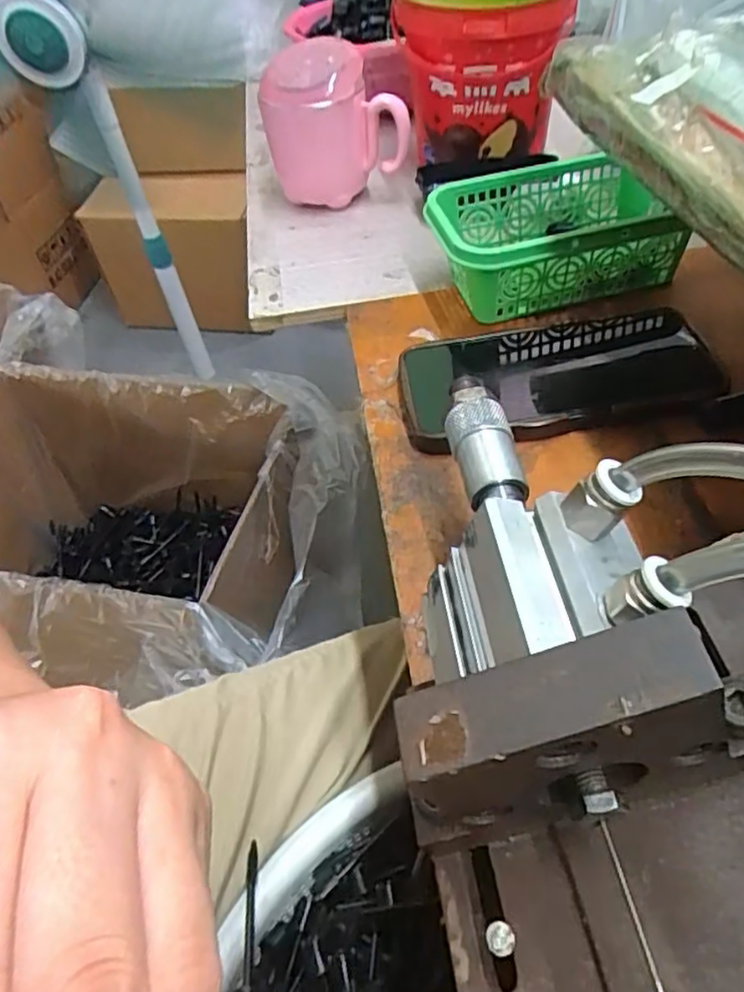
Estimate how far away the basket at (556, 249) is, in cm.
41.0
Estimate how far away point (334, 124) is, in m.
0.470
